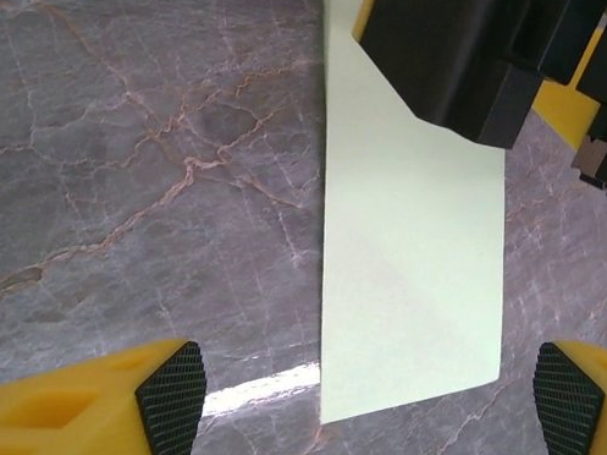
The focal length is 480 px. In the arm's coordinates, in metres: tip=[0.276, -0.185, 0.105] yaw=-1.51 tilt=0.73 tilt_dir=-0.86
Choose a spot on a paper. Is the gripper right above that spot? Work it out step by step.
Paper: pixel (413, 193)
Going straight down, the gripper lands at: (218, 273)
Error right in the image ≈ 0.090 m
Error up in the image ≈ 0.025 m
Image right, in the arm's axes = (cos(yaw), sin(yaw)) = (cos(-1.51), sin(-1.51)) = (0.061, -0.998)
Image up, in the arm's axes = (-sin(yaw), cos(yaw)) = (0.998, 0.061)
Move = error right · image right + error up · image up = 0.090 · (0.061, -0.998) + 0.025 · (0.998, 0.061) = (0.030, -0.088) m
Goal = tip + move = (0.276, -0.185) + (0.030, -0.088) = (0.306, -0.273) m
Distance to move = √(0.030² + (-0.088)²) = 0.093 m
Lined up (within 0.02 m)? 0.093 ≥ 0.02, so no
